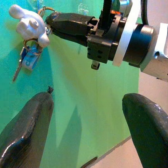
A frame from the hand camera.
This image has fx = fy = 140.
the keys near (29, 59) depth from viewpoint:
17.3 centimetres.
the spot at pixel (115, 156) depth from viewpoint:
42.2 centimetres.
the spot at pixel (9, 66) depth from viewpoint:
17.7 centimetres.
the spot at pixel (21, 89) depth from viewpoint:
19.1 centimetres.
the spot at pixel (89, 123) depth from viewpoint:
31.0 centimetres.
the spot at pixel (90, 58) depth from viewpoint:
16.7 centimetres.
